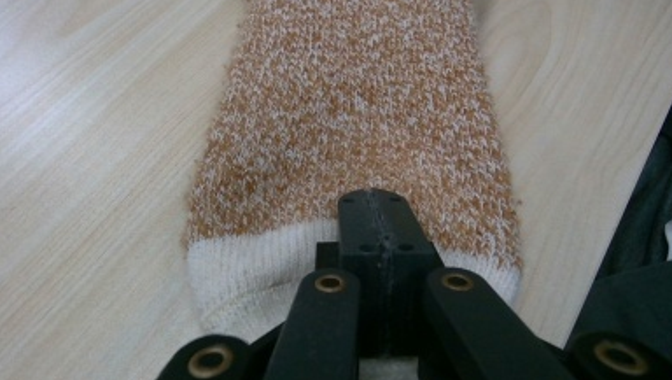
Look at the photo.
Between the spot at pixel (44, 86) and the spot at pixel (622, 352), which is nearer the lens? spot at pixel (622, 352)
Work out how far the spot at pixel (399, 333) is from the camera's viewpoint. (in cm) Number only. 7.9
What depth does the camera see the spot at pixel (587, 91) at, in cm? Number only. 15.2
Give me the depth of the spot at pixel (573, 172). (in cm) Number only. 13.7
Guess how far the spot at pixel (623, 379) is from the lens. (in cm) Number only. 5.1
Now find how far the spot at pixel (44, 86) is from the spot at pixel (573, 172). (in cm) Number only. 22.2
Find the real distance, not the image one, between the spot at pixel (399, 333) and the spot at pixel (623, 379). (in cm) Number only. 3.9
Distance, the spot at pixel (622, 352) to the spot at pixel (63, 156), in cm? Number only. 18.5
